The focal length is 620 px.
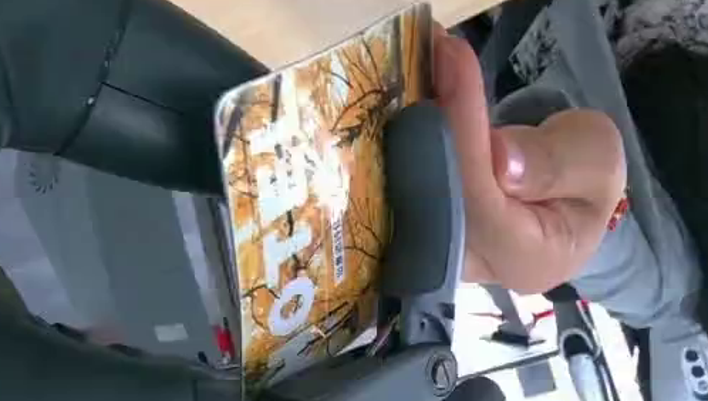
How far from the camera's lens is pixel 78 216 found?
108.5 cm

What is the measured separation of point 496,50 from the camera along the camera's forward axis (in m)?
0.821

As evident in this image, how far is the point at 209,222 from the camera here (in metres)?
1.498

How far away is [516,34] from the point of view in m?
0.792

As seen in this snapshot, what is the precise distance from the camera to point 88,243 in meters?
1.061

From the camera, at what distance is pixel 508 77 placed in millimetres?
862
